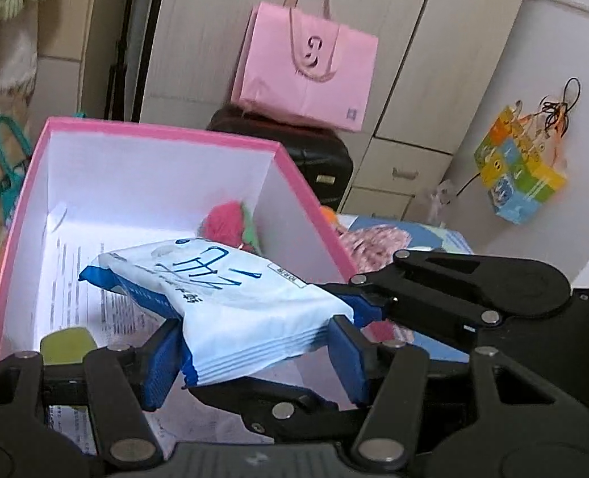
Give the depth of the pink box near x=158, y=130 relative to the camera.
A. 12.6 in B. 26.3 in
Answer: A.
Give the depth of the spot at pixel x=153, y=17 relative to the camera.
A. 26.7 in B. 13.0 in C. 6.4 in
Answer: A.
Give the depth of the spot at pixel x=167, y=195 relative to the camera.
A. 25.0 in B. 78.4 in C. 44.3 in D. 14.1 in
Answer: D.
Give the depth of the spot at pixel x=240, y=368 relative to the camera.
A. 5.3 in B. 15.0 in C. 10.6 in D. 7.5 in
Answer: A.
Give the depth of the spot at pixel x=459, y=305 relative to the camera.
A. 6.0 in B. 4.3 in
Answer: A.
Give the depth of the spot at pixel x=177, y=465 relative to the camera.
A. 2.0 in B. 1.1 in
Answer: A.
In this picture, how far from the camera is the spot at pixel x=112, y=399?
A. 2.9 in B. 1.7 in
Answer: A.
